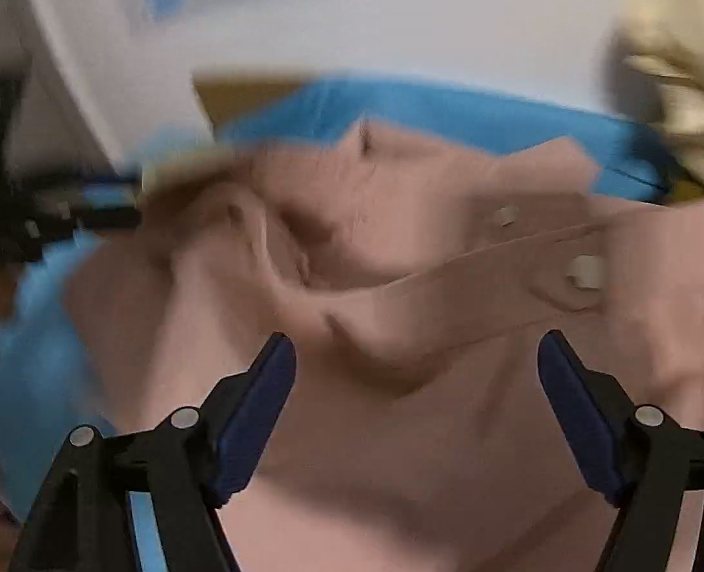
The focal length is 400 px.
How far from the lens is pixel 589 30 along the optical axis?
0.176m

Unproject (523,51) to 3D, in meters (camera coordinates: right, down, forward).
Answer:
(0.114, -0.160, 0.219)

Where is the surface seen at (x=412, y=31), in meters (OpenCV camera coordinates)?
(0.041, -0.197, 0.261)

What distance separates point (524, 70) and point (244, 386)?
0.266 meters

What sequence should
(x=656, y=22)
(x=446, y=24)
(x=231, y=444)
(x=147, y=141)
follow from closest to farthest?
(x=231, y=444) < (x=656, y=22) < (x=446, y=24) < (x=147, y=141)

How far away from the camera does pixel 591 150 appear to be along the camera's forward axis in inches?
8.90

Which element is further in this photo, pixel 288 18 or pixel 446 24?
pixel 288 18

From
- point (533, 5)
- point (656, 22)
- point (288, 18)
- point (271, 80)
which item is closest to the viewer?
point (656, 22)

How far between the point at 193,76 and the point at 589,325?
61.6 cm

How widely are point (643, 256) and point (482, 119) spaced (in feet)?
0.576

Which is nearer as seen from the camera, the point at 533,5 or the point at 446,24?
the point at 533,5

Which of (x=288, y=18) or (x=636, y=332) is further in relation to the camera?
(x=288, y=18)

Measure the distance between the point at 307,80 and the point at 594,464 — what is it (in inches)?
16.22

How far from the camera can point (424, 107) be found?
0.297m

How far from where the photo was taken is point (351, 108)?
0.342 metres

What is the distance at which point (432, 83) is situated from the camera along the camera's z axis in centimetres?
29.0

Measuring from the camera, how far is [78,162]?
1.129m

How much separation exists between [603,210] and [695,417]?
113 mm

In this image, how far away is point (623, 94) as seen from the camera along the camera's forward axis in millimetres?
192

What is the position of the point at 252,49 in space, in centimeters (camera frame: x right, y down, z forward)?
(-12.6, -26.7, 39.4)

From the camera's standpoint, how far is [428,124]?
0.981 ft

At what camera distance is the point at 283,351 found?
10.6 cm

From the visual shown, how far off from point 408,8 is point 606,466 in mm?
309
